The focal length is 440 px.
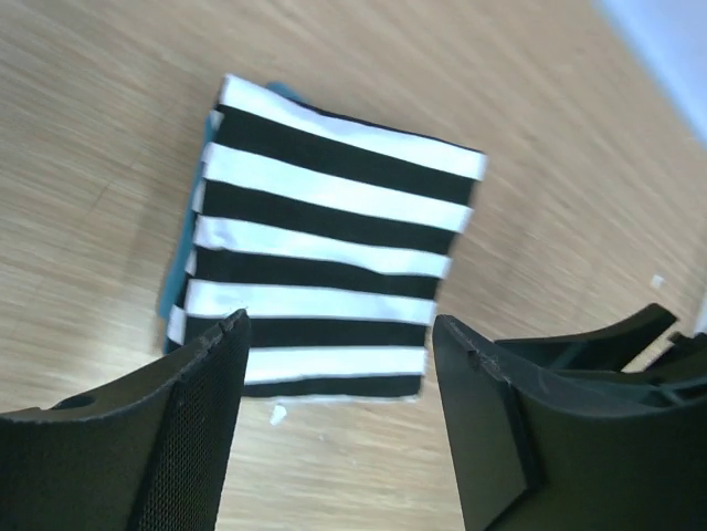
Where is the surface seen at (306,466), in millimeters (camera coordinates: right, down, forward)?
(-38, 158, 343)

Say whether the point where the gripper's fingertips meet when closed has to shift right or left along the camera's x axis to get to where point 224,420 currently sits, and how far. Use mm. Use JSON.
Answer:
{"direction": "left", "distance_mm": 32}

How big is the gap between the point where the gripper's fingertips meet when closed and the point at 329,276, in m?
0.12

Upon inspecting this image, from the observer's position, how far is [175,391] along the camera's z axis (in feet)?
0.27

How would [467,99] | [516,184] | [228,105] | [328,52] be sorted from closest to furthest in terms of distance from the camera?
[228,105], [328,52], [467,99], [516,184]

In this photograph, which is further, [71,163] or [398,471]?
[398,471]

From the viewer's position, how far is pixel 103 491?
0.199ft

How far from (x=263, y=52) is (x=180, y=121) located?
72 mm

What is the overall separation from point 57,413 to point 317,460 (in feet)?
1.02

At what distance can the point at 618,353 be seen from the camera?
0.824ft

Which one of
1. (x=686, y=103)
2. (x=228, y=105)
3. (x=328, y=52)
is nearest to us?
(x=228, y=105)

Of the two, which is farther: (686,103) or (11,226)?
(686,103)

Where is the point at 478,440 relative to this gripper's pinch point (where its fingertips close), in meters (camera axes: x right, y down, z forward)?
(0.032, 0.022, -0.049)

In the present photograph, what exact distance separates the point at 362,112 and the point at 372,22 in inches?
2.56

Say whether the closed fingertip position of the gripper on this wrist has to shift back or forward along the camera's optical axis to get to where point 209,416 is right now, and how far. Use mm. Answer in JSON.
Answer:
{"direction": "back", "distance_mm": 46}

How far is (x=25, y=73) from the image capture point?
22.5 centimetres

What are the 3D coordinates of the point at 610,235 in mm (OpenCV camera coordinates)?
(297, -38, 499)

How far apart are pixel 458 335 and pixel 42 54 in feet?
0.85

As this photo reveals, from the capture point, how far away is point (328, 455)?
35.2 cm

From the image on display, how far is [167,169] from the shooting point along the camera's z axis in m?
0.26

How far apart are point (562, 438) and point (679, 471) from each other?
0.058 feet

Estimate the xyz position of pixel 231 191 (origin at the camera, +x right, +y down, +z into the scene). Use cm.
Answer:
(-6.6, -4.1, 23.3)

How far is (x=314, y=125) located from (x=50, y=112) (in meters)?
0.14

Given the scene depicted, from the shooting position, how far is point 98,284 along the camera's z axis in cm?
25.5

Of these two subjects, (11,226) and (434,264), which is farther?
(434,264)

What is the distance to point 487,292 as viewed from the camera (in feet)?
1.36

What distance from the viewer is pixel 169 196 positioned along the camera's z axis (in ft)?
0.88
